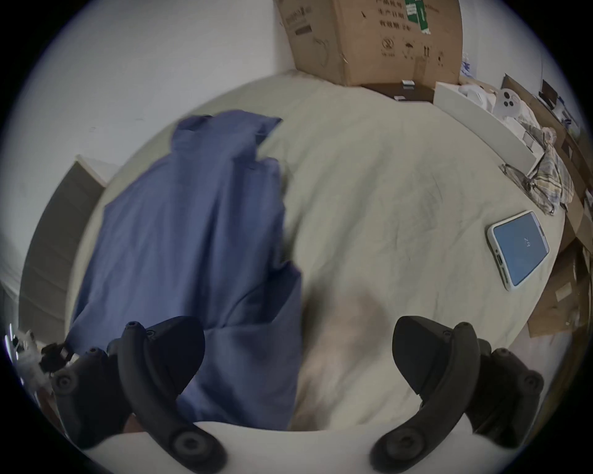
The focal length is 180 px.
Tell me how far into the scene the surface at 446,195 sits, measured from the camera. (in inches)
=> I'd estimate 5.7 in.
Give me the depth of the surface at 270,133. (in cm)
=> I'd say 26.5 cm.
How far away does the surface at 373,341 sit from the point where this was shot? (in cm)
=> Around 10.6 cm.
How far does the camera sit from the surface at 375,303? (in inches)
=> Its depth is about 4.7 in.
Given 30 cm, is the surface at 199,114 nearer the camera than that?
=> no
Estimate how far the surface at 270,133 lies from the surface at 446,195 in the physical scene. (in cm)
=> Somewhere around 27.5 cm.
